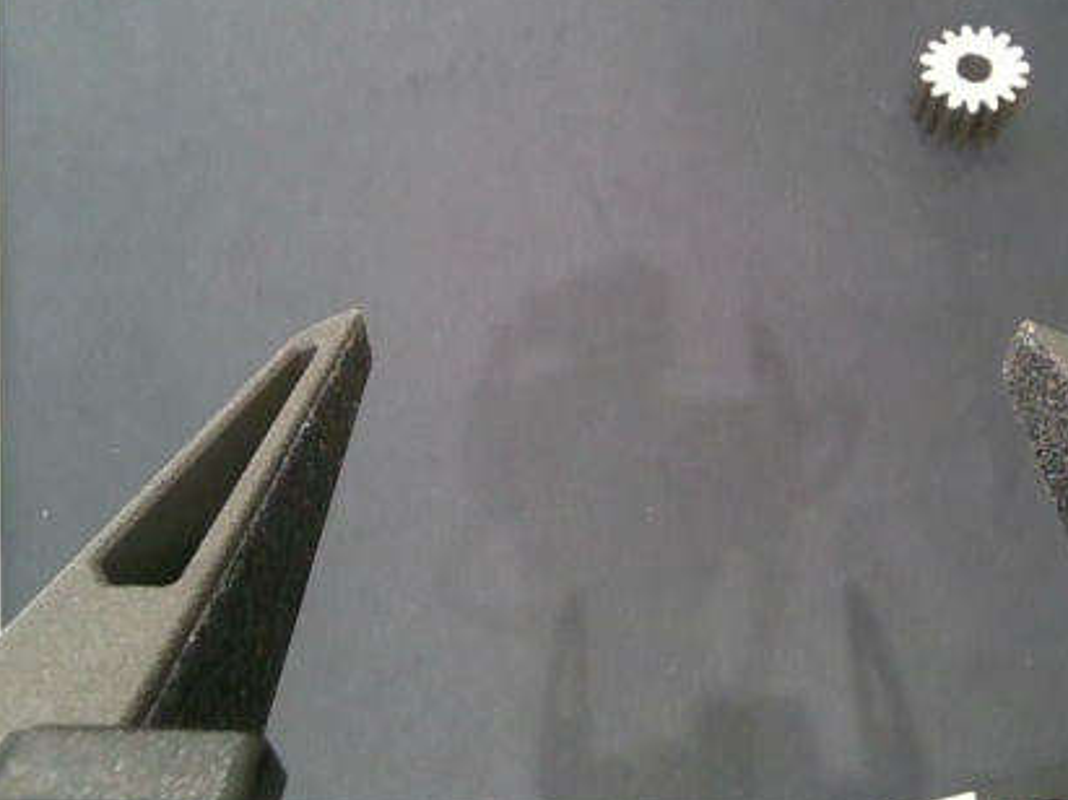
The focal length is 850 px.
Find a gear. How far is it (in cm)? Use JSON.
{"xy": [973, 79], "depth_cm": 35.3}
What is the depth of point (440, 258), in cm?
37.0
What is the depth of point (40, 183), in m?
0.405
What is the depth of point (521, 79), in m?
0.395
